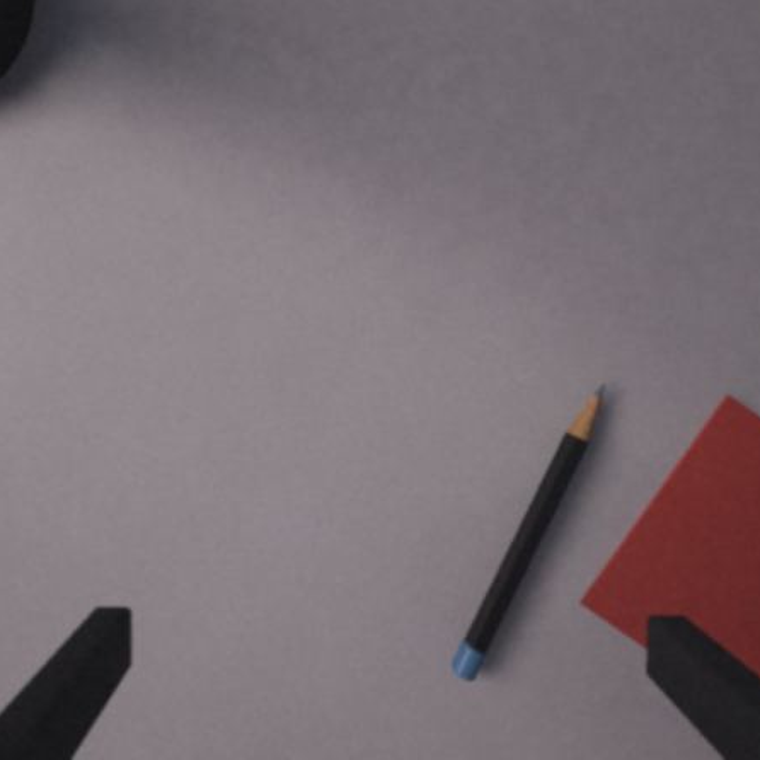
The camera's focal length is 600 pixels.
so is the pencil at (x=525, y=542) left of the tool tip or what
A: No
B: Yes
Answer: A
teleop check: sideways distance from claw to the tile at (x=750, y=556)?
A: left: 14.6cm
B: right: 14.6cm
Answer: B
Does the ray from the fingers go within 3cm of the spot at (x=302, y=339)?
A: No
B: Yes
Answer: A
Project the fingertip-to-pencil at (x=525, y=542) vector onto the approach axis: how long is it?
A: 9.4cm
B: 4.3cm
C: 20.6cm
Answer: A
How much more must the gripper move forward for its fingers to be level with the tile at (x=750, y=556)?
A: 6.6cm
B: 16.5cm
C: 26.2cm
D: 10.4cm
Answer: D
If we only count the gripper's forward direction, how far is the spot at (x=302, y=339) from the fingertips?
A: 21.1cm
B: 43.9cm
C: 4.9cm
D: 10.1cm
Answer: D
